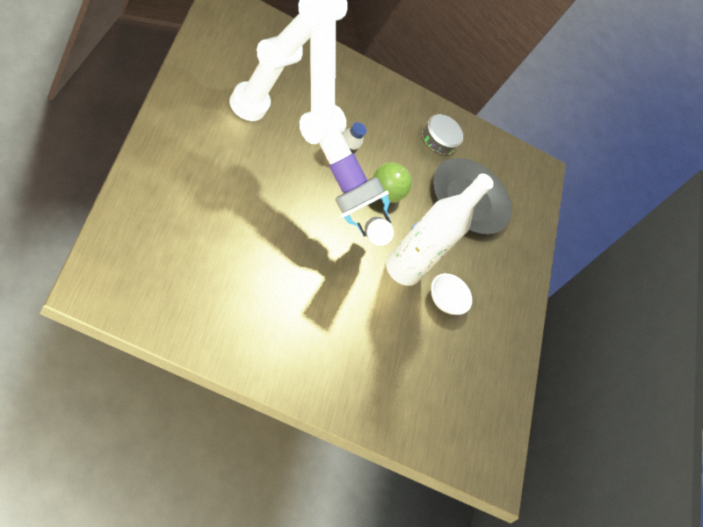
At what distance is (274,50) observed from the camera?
2.016 m

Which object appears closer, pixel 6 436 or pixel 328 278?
pixel 328 278

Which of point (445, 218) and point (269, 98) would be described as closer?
point (445, 218)

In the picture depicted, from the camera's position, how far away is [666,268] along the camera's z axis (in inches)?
94.67

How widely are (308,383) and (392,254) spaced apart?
0.336 m

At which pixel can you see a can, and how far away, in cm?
(442, 133), 233.5 cm

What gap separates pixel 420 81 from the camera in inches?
130.24

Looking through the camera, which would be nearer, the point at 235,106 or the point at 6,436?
the point at 235,106

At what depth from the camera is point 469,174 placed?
234.9 cm

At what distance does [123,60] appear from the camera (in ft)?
9.806

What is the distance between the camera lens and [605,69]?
12.935ft

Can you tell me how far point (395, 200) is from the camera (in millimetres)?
2183

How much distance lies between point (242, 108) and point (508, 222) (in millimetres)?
599

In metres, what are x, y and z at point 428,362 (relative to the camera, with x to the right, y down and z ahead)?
(0.141, 0.181, 2.055)

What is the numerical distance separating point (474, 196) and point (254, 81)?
0.485 metres

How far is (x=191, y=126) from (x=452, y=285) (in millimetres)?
582

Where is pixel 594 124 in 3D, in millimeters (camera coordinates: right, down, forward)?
(814, -467, 3754)

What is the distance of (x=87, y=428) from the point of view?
2.416 metres
